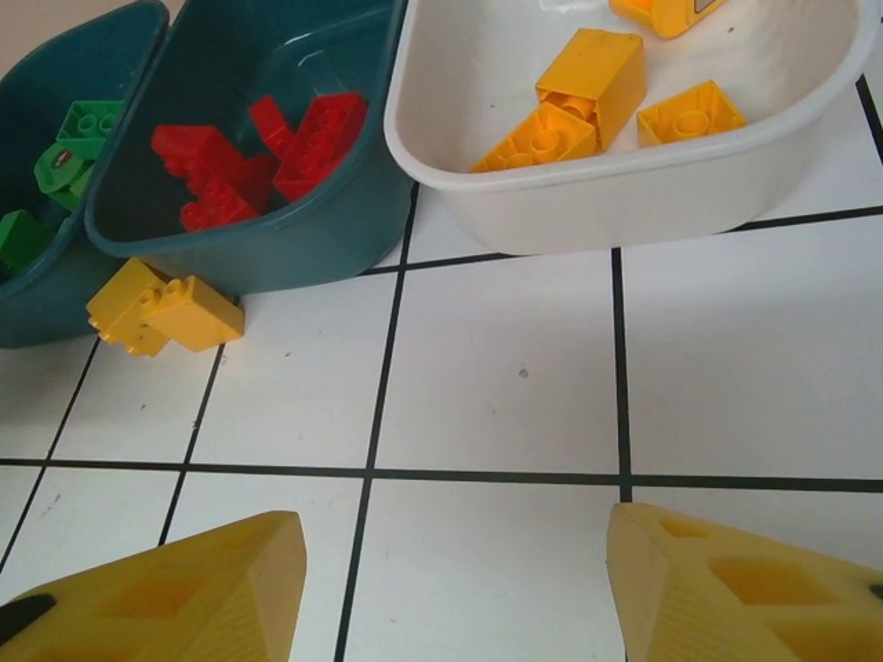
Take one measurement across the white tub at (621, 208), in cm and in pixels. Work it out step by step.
True size ≈ 18.4 cm
Edge pixels: (384, 127), (842, 127)
Size in the image = 842 − 384 = 458 px
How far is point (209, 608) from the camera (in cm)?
6.1
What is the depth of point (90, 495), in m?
0.271
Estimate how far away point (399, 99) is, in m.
0.219
